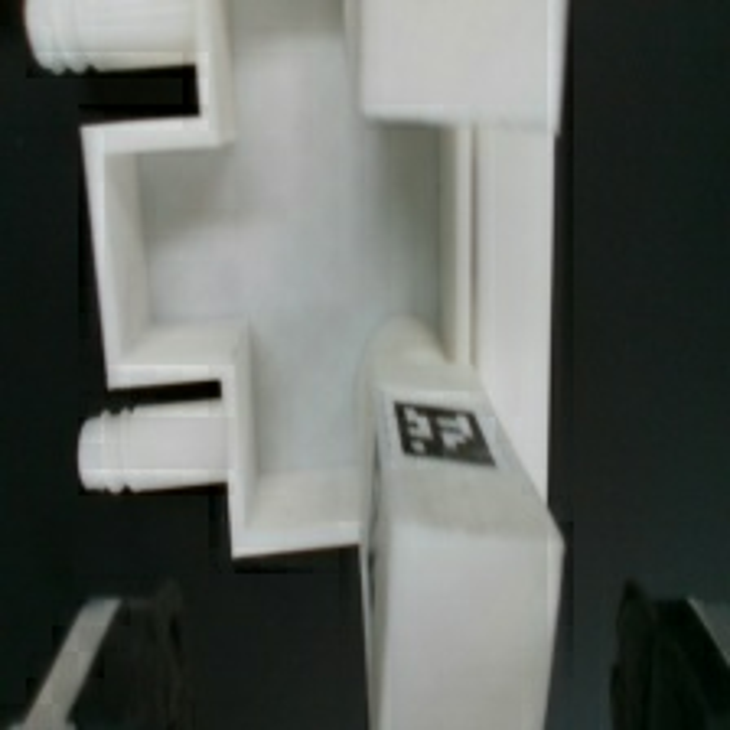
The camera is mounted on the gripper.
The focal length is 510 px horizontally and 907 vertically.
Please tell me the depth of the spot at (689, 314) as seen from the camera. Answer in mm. About 178 millimetres.
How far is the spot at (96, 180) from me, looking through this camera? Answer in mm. About 136 millimetres.
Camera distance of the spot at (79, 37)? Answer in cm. About 14.0 centimetres.
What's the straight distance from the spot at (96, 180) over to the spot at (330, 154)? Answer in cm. About 6.6 centimetres.
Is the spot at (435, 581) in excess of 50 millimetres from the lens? Yes.
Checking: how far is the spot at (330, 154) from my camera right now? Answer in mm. About 163 millimetres.
